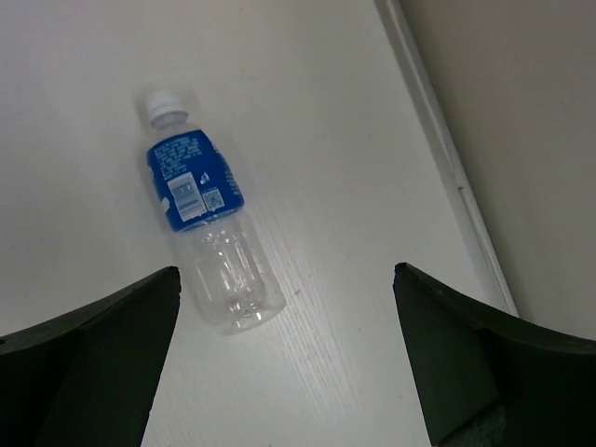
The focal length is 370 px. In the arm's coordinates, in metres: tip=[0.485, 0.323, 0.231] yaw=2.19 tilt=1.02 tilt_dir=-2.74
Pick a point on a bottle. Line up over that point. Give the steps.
Bottle: at (226, 270)
Going straight down, the gripper lands at: (221, 270)
Offset right in the image ≈ 0.004 m
Offset up in the image ≈ 0.001 m
Image right, in the arm's axes = (cos(yaw), sin(yaw)) = (cos(2.19), sin(2.19)) = (-0.580, 0.814)
Image up, in the arm's axes = (-sin(yaw), cos(yaw)) = (-0.814, -0.580)
Move = offset right × image right + offset up × image up = 0.004 × (-0.580, 0.814) + 0.001 × (-0.814, -0.580) = (-0.003, 0.003) m
Goal = tip + move = (0.485, 0.323) + (-0.003, 0.003) = (0.482, 0.326) m
Length of the move = √((-0.003)² + 0.003²) = 0.004 m
Lined up before moving (within 0.02 m)? 0.004 < 0.02, so yes
